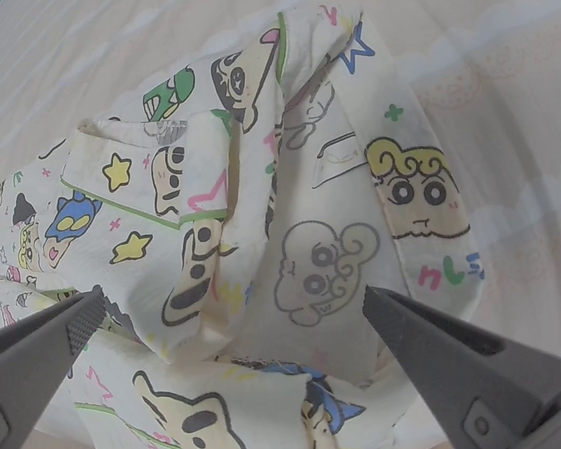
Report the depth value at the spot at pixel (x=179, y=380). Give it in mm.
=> 87 millimetres
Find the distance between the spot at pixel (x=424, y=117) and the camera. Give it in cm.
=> 10.5 centimetres
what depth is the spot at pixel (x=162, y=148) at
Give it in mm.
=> 128 millimetres
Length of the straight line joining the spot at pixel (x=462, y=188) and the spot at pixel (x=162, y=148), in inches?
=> 5.4 inches
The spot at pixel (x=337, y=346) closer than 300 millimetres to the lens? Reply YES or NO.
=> YES
